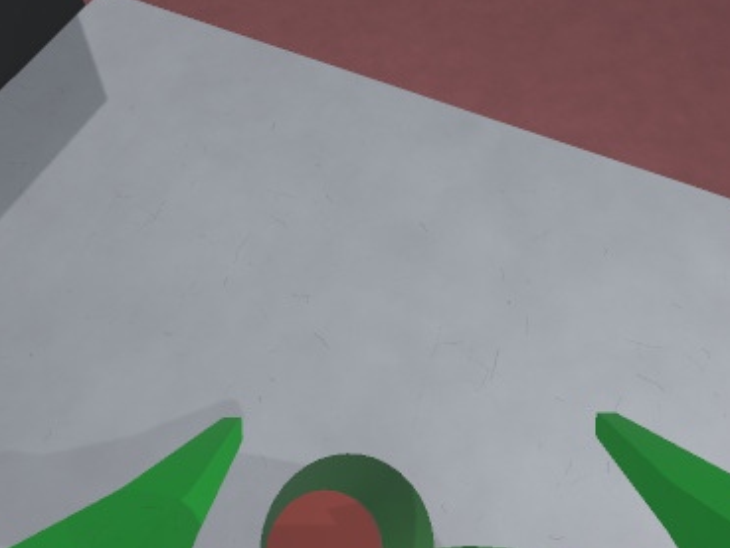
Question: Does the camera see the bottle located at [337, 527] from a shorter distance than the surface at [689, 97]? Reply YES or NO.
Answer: YES

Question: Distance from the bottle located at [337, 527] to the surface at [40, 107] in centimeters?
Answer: 45.8 cm

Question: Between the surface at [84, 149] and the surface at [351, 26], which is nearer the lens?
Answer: the surface at [84, 149]

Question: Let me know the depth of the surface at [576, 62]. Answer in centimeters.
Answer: 141.5 cm

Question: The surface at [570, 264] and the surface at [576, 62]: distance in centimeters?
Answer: 127.5 cm

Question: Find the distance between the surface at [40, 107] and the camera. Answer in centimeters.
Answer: 45.5 cm

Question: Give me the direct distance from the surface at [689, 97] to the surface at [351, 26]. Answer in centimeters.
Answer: 92.6 cm

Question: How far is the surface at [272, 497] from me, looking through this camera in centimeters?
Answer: 30.8 cm

